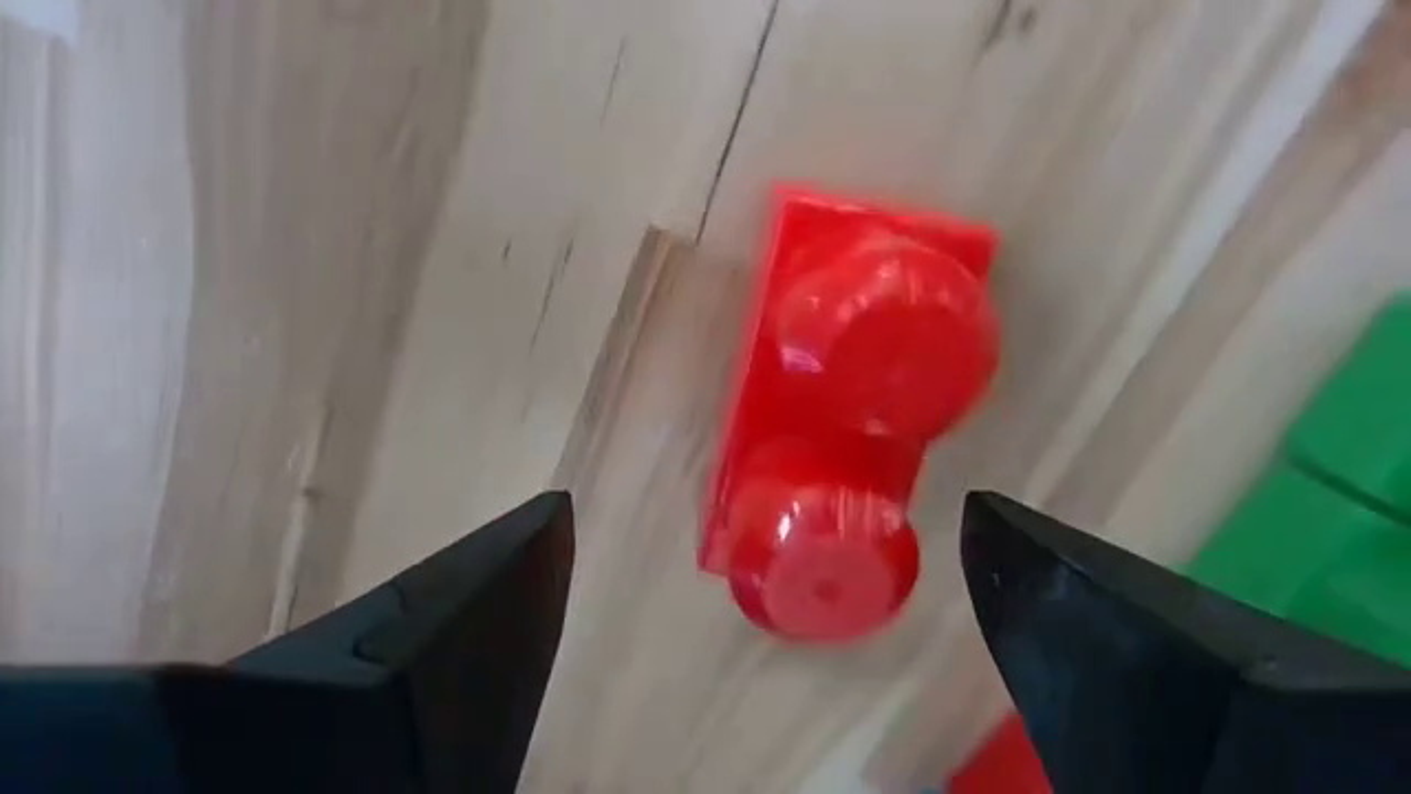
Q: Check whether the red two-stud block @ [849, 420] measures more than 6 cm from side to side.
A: no
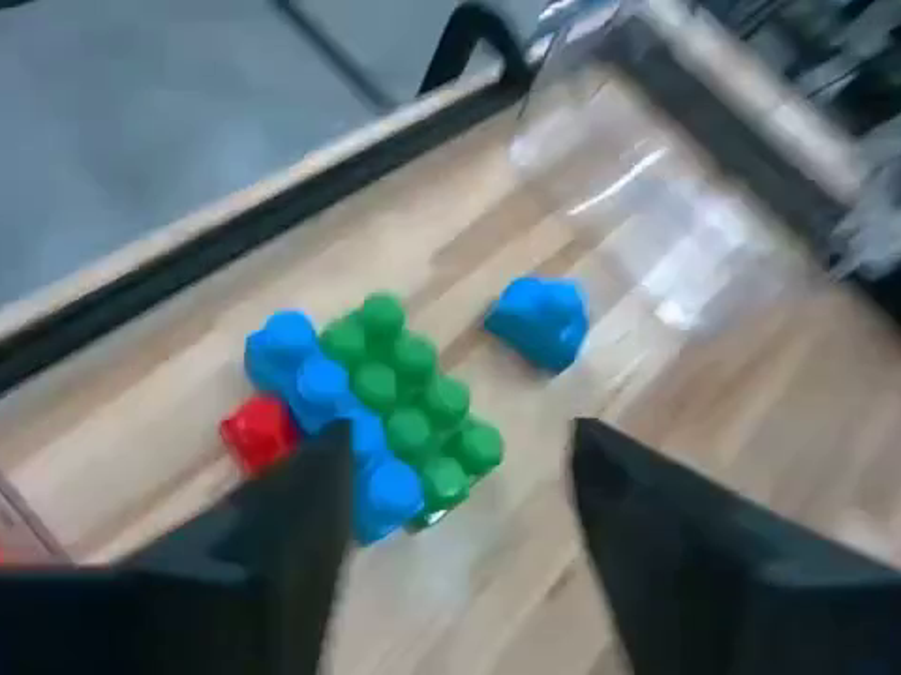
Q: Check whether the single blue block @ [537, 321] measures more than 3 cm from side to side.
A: yes
